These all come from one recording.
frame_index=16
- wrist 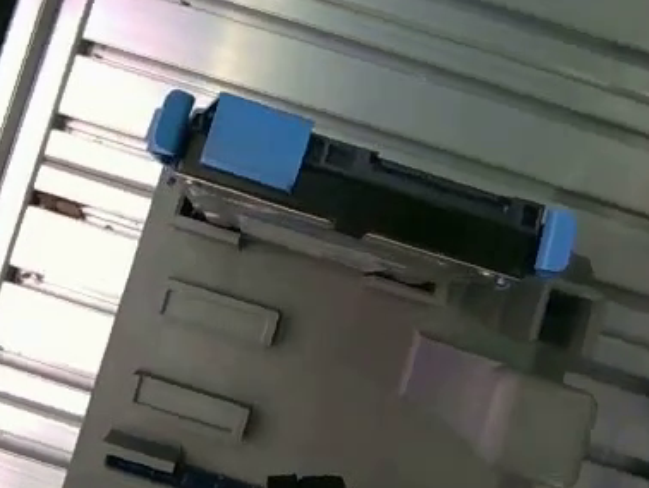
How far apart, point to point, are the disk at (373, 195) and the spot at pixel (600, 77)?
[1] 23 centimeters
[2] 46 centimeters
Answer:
[1]
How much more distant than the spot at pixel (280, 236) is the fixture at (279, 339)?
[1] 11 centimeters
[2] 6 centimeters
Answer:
[2]
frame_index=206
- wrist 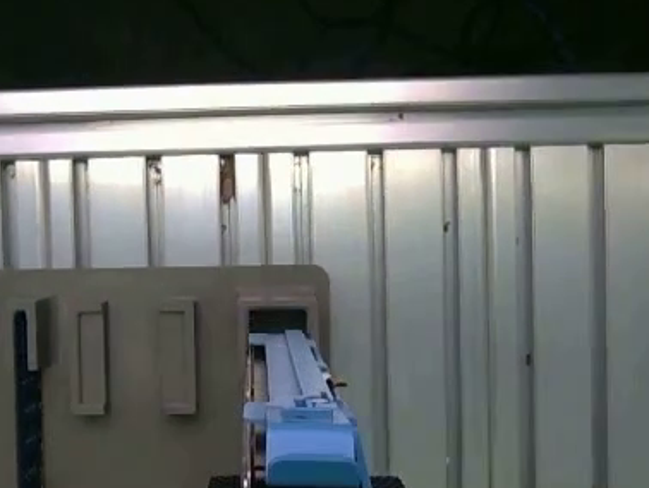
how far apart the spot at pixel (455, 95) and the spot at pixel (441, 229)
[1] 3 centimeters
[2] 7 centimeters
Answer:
[2]
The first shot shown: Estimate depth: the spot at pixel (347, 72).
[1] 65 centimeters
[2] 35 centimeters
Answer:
[2]
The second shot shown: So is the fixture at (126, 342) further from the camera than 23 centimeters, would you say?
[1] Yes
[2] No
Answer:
[1]
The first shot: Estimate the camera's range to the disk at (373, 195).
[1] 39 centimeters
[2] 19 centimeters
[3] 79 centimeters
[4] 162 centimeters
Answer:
[2]
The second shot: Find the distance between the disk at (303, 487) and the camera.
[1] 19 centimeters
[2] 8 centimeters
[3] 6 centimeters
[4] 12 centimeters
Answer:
[4]
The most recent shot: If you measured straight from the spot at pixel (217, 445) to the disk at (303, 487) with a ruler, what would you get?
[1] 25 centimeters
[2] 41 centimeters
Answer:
[1]
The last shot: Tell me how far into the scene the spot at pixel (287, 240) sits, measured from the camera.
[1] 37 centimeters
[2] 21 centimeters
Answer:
[1]
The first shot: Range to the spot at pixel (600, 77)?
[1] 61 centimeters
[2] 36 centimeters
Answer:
[2]
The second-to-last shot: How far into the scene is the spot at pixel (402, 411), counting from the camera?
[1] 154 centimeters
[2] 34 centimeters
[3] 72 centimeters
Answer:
[2]
